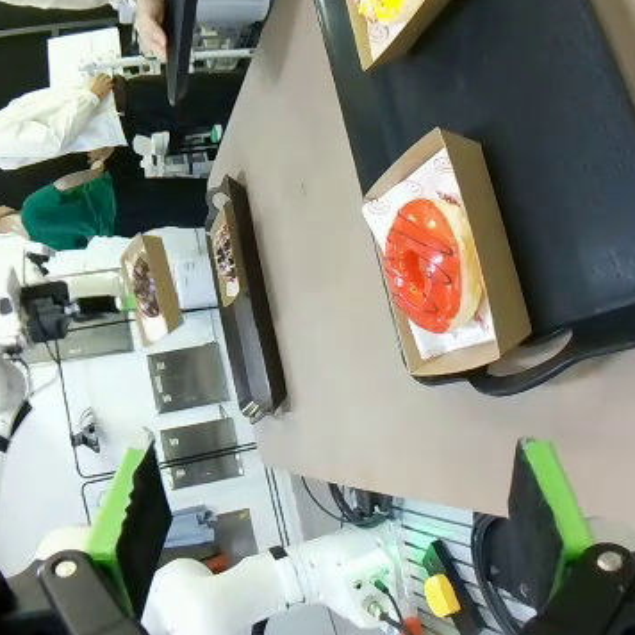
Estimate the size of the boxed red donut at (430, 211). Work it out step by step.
Physical span ≈ 14.9 cm
Edges: (412, 146), (475, 368)
Span in the image = √((475 - 412)² + (368 - 146)²) = 231 px
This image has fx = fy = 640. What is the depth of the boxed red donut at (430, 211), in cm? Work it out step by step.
Distance = focal length × physical span / span in the image = 640 × 14.9 / 231 = 41.3 cm
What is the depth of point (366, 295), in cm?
62.4
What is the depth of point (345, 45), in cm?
53.7
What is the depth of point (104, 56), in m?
2.809
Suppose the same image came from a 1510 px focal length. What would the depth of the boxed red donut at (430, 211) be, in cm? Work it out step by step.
Distance = focal length × physical span / span in the image = 1510 × 14.9 / 231 = 97.4 cm
